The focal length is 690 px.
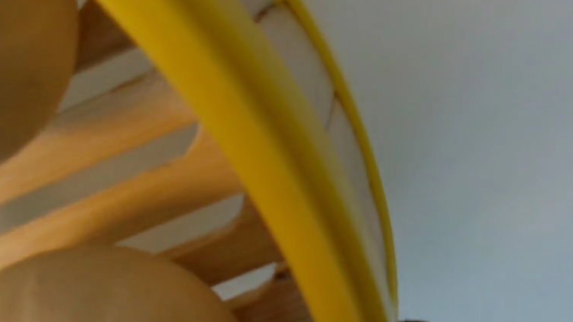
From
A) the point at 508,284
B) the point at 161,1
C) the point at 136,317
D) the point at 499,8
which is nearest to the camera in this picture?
the point at 161,1

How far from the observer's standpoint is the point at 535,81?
0.673 feet

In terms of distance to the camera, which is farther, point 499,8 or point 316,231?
point 499,8

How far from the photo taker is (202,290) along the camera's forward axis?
4.23 inches

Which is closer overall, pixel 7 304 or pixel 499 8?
pixel 7 304

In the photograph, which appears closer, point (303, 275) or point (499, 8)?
point (303, 275)

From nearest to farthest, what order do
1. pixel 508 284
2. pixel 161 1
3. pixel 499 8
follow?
pixel 161 1 < pixel 499 8 < pixel 508 284

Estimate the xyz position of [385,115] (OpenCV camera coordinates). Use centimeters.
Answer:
(3.1, -1.4, 21.6)

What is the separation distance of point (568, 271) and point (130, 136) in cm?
16.1

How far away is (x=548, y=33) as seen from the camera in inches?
7.92

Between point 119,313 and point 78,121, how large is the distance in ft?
0.11

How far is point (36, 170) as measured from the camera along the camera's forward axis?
117mm

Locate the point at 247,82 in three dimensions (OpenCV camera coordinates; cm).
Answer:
(-0.4, -0.8, 6.9)

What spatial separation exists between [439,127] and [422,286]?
0.05 metres

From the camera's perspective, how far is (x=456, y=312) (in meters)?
0.23

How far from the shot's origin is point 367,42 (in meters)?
0.21

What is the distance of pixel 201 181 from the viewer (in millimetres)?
114

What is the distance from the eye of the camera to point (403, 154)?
8.56 inches

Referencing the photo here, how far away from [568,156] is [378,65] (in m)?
0.07

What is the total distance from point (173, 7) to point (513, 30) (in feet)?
0.52

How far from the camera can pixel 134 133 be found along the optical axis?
113 millimetres

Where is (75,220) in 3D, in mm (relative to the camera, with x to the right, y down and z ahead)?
(-35, 10, 120)

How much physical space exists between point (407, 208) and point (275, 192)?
15.5cm
